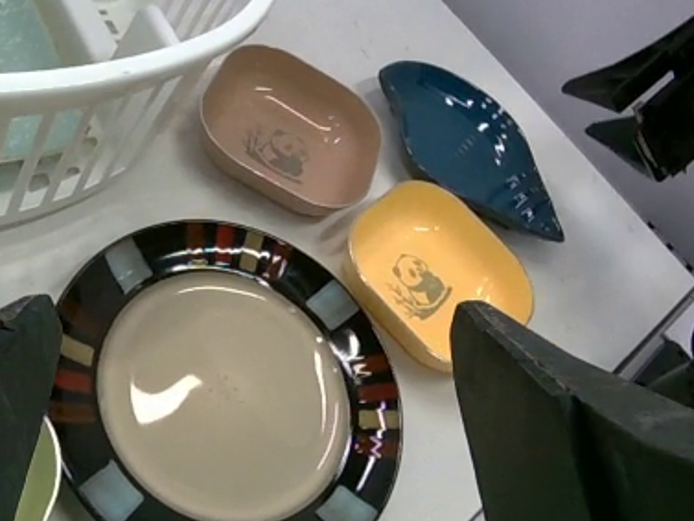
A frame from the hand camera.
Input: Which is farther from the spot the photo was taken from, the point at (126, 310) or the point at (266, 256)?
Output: point at (266, 256)
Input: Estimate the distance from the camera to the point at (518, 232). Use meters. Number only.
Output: 0.674
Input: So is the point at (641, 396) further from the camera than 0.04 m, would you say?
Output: Yes
